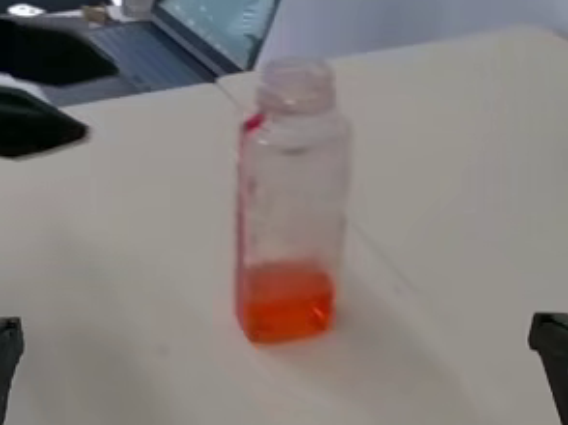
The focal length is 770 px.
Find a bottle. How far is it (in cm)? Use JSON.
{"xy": [296, 134], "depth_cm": 36.6}
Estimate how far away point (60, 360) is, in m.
0.434
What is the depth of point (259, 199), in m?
0.371
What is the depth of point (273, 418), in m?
0.401
